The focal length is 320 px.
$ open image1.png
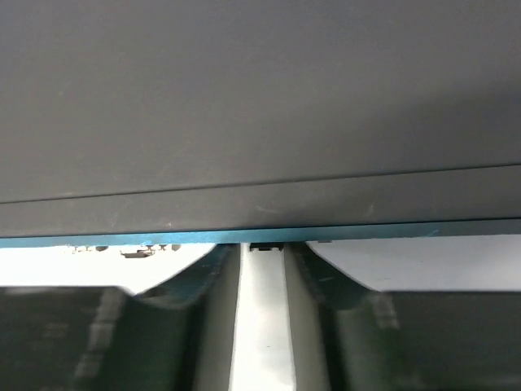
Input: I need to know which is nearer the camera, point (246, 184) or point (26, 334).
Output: point (26, 334)
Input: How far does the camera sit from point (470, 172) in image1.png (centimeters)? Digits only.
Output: 9.2
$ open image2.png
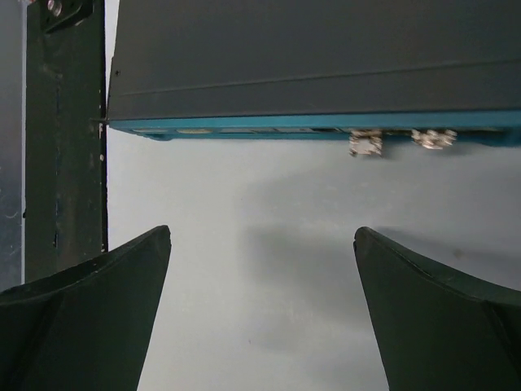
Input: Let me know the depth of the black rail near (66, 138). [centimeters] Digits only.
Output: 29.4
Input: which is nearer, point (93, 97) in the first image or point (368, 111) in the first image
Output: point (368, 111) in the first image
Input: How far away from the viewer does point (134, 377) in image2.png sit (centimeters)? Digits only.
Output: 11.0
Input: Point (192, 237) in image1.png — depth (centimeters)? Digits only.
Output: 11.4
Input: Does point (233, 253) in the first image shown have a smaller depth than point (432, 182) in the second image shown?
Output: Yes
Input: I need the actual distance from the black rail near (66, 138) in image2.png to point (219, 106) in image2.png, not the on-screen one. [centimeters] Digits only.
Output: 20.8
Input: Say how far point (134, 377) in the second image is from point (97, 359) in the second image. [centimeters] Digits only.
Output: 3.1
